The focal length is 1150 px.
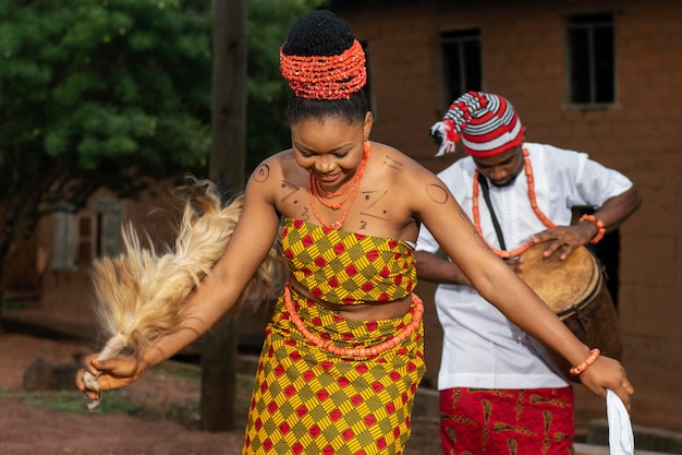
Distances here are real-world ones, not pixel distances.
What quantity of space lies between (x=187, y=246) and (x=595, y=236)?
186 cm

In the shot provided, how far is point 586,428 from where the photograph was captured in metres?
12.0

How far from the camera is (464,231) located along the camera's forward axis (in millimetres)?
3695

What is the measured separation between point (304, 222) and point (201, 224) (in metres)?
0.50

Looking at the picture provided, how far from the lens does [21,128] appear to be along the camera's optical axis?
12812 millimetres

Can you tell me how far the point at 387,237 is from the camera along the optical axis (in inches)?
144

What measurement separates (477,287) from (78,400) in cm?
743

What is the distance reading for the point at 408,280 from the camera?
3.75 metres

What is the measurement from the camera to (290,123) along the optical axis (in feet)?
11.5

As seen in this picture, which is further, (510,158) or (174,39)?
(174,39)

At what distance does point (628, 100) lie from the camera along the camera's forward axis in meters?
12.4

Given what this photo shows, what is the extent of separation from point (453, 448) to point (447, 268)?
797 millimetres

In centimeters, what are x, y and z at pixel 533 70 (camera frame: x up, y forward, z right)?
(179, 1310, 219)

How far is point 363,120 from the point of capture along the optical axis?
3516 mm

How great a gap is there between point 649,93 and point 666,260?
178cm

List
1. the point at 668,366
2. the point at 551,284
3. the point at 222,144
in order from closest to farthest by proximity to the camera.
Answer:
the point at 551,284
the point at 222,144
the point at 668,366

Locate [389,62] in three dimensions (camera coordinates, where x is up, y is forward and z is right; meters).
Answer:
(2.06, 14.41, 0.61)

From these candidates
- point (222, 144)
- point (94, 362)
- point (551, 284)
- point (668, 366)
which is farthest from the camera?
point (668, 366)

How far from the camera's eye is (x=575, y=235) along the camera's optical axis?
479 cm

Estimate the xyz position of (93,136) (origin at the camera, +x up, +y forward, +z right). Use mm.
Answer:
(964, 12242, -2642)

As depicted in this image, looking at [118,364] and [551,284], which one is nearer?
[118,364]

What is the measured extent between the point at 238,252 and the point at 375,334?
1.77 ft

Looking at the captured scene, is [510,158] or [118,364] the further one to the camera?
[510,158]
